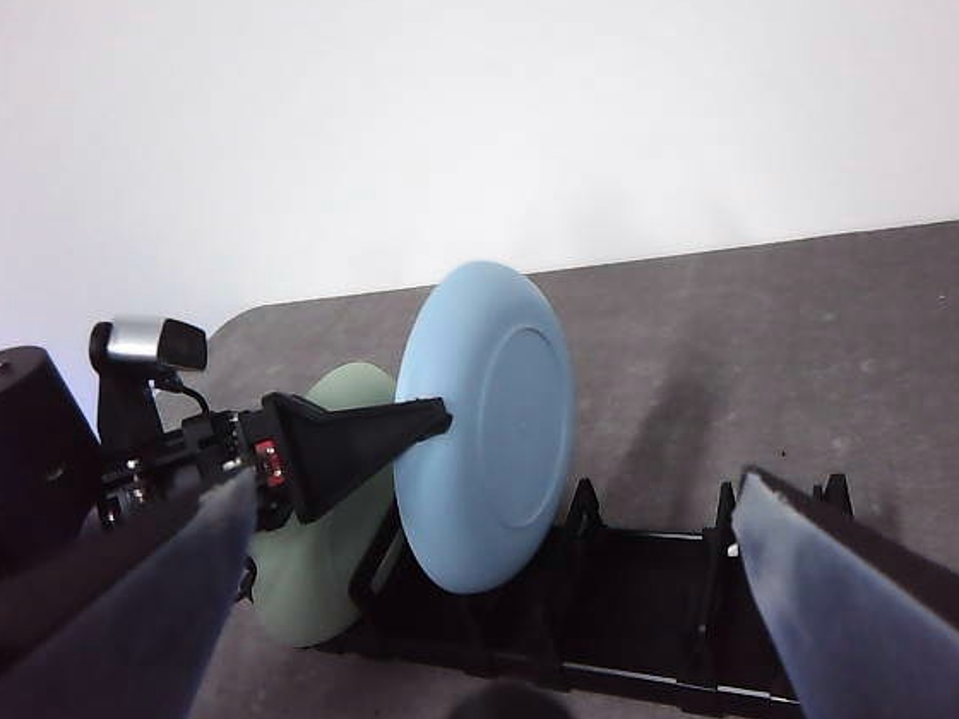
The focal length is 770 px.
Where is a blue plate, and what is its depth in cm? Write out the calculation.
Location: (478, 487)
Opposite edges: (481, 590), (488, 263)
Size in pixels = sqrt((488 - 481)**2 + (590 - 263)**2) = 327 px
True size ~ 17.9 cm
Distance = focal length * true size / size in pixels = 770 * 17.9 / 327 = 42.1 cm
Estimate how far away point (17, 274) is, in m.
1.289
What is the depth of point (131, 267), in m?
1.179
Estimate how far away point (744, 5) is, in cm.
67.5
